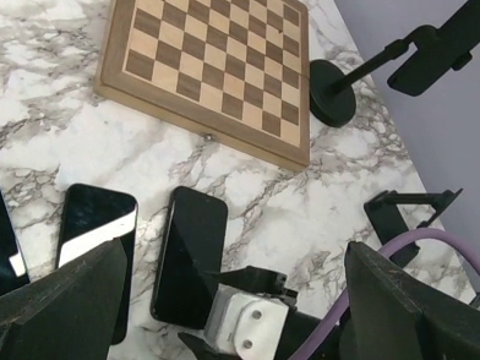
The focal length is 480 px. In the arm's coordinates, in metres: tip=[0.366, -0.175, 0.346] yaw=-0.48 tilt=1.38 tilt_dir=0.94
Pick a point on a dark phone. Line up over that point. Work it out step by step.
Dark phone: pixel (99, 214)
Where the gripper would land: (9, 358)
Error right in the picture: about 0.051 m
Error up in the picture: about 0.135 m
Picture right, in the arm's axes = (cos(yaw), sin(yaw)) = (cos(-0.48), sin(-0.48)) = (0.887, -0.462)
Picture up, in the arm's axes = (-sin(yaw), cos(yaw)) = (0.462, 0.887)
Move = error right * picture right + error up * picture up = 0.051 * (0.887, -0.462) + 0.135 * (0.462, 0.887) = (0.108, 0.096) m
Target = tip + move = (0.366, -0.175) + (0.108, 0.096) = (0.474, -0.079) m
Length of the move = sqrt(0.108^2 + 0.096^2) = 0.144 m
Lined up already (within 0.02 m)? 0.144 >= 0.02, so no
